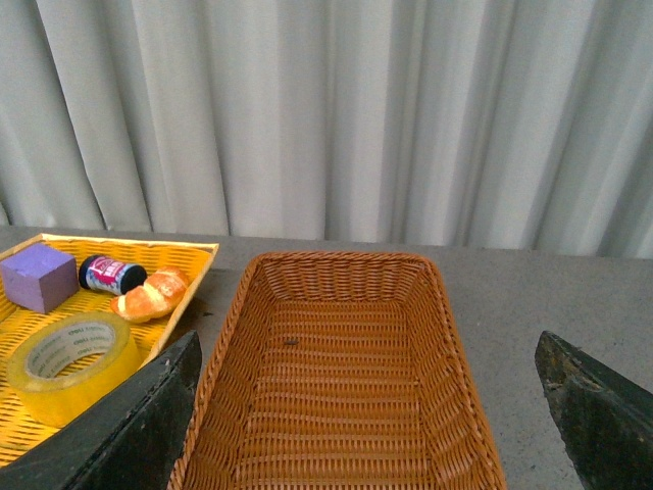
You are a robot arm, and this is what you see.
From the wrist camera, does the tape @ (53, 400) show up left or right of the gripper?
The answer is left.
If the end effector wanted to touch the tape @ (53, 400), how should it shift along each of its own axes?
The gripper should go 25.5 cm to the left, 23.0 cm down and 17.0 cm forward.
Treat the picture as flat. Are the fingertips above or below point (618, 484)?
The fingertips appear above point (618, 484) in the picture.
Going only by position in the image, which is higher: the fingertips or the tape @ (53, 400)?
In the image, the fingertips appear higher than the tape @ (53, 400).
